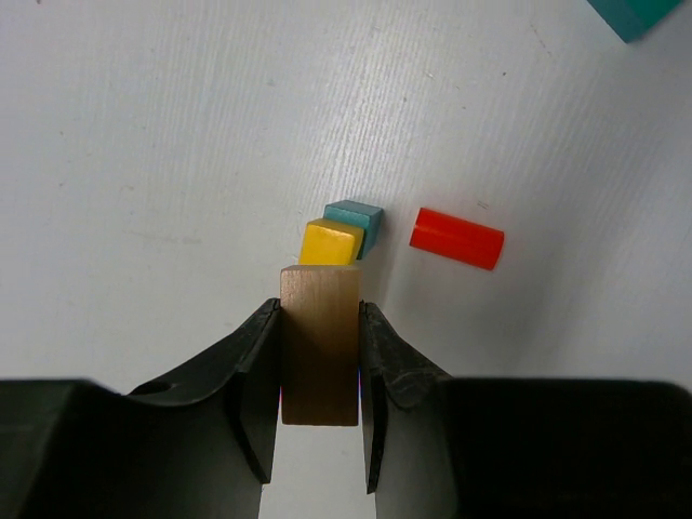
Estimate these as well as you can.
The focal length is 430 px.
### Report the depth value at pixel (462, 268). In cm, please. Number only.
26.4

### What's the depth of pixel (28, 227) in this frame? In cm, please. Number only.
32.9

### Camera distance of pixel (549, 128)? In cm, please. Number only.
23.8

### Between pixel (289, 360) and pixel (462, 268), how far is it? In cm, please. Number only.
19.4

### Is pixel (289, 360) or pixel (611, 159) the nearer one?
pixel (289, 360)

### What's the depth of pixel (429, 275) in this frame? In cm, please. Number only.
26.9

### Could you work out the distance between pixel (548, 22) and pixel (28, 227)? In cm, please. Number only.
38.5

